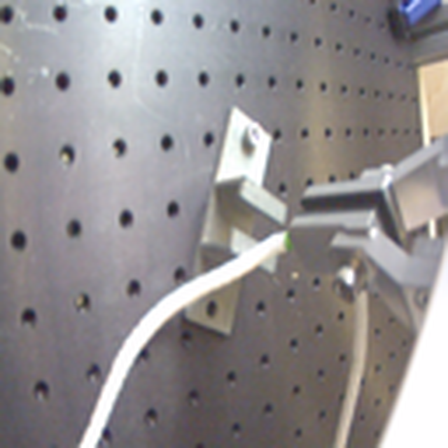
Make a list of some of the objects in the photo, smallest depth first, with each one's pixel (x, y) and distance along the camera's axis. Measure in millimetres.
- metal bracket: [239, 194]; 166 mm
- metal bracket: [428, 40]; 330 mm

